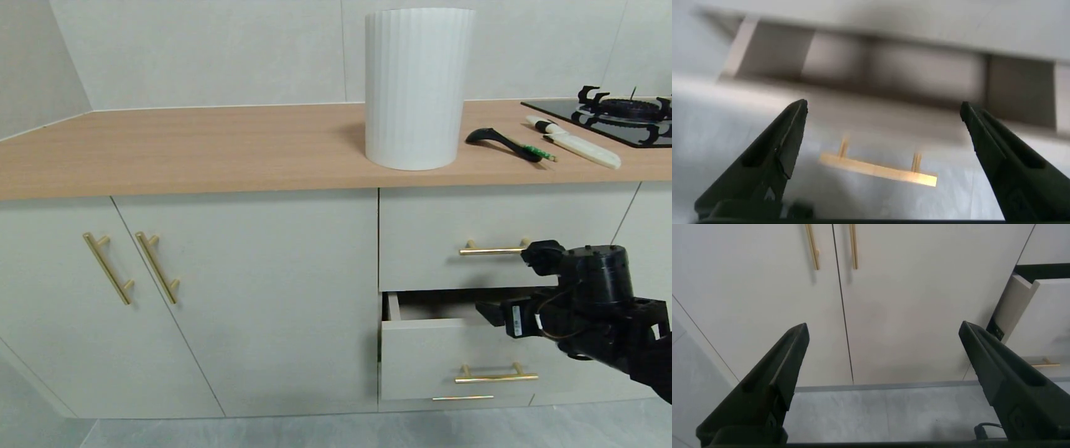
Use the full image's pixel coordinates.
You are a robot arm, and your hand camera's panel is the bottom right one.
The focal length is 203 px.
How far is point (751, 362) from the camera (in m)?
0.60
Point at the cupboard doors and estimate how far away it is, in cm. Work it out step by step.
Position in the image: (907, 298)
Opposite edges: (845, 304), (996, 304)
Apparent size = 996 − 845 = 151 px
Actual size ≈ 37.0 cm
Depth = focal length × actual size / apparent size = 203 × 37.0 / 151 = 49.7 cm
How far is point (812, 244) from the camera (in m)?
0.36
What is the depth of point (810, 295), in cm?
45.8
